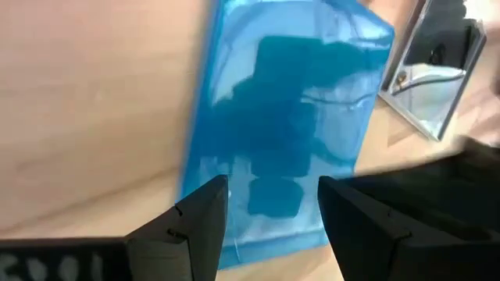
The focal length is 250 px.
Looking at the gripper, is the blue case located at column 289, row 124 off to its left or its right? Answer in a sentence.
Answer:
To center on the blue case located at column 289, row 124, the arm must translate right.
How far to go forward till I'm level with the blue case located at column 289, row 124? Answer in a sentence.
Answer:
Ignoring sideways offset, the blue case located at column 289, row 124 is ahead of the fingertips along the gripper's pointing direction by 5.8 cm.
